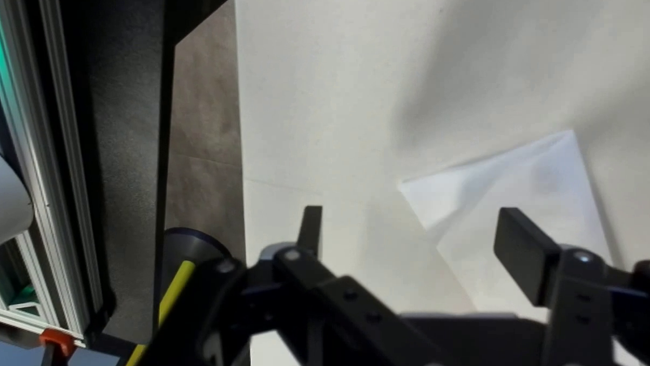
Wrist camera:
(1) Report the depth value at the folded white napkin at (537, 185). Answer in meters.
Solution: 0.191
(2) Work out how far the surface at (25, 99) is from the camera's viewpoint. Answer in meters.
Solution: 0.218
(3) Please determine whether the surface at (169, 38) is closer to the camera than the surface at (475, 355).
Solution: No
(4) The surface at (33, 161) is how far from the camera (meters)?
Solution: 0.249
(5) If I'm looking through this camera, how far away is the surface at (451, 124) (meters)?
Solution: 0.179
(6) how far apart the folded white napkin at (537, 185) and the surface at (451, 124)
Answer in meters.
Solution: 0.055
